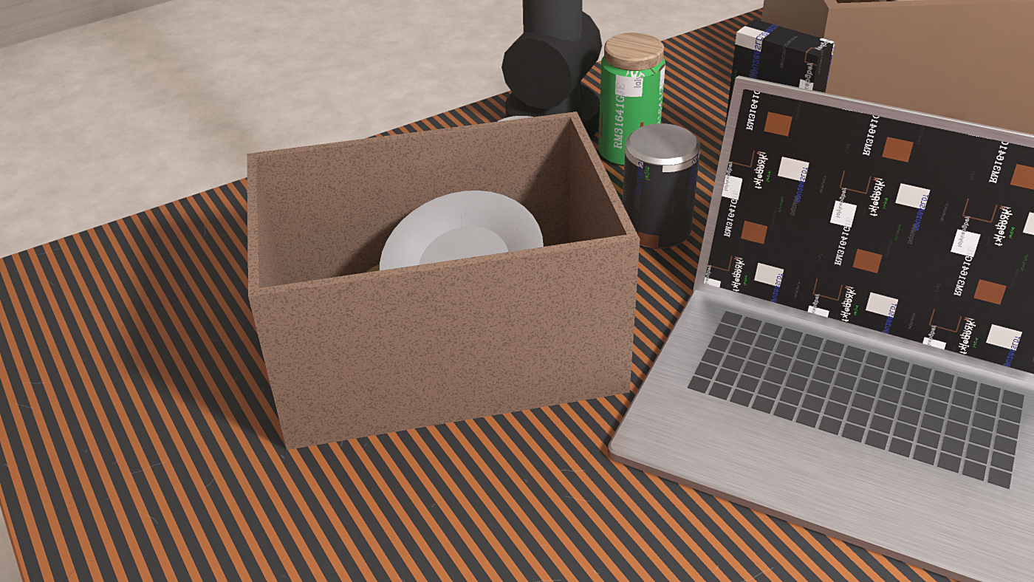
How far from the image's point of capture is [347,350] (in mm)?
812

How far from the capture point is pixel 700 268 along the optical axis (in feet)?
3.24

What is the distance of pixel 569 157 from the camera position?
0.97 metres

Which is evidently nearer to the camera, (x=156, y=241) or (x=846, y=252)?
(x=846, y=252)

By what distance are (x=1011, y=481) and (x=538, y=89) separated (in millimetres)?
643

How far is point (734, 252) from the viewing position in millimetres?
967

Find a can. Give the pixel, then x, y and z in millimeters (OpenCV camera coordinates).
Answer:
(661, 183), at (142, -105, 1010)

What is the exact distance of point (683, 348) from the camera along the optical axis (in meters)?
0.93

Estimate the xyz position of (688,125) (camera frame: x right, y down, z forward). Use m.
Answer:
(0.209, -0.202, 1.253)

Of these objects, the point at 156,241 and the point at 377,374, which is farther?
the point at 156,241

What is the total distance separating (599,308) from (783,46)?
14.75 inches

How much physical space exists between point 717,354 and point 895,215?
195mm

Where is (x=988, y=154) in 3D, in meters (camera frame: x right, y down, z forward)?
(0.387, -0.112, 0.846)

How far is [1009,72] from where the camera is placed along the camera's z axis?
1.16 m

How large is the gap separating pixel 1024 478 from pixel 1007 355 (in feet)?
0.41

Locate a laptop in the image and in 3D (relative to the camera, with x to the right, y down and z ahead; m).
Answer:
[859, 334], at (0.313, 0.040, 0.942)

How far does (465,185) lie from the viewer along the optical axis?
96.8 cm

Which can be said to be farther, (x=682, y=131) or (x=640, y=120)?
(x=640, y=120)

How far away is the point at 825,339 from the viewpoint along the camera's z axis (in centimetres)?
93.9
